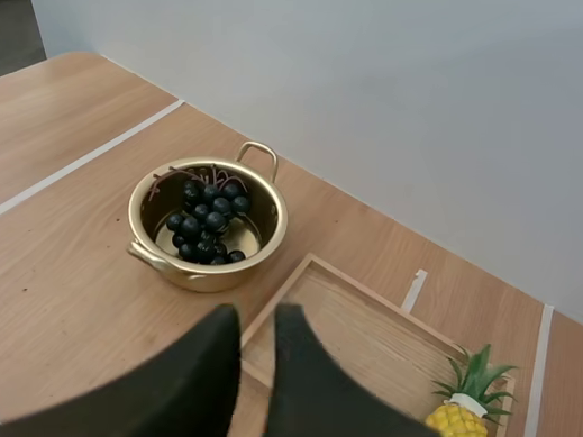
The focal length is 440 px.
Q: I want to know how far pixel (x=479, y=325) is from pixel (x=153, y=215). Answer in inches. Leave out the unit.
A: 16
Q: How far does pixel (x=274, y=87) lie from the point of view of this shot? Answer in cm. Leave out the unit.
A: 59
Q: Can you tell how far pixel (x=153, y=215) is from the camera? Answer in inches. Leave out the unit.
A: 19
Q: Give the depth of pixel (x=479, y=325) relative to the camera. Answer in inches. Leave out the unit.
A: 20
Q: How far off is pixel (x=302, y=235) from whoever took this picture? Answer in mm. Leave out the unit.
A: 563
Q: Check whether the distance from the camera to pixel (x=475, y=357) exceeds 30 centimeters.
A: Yes.
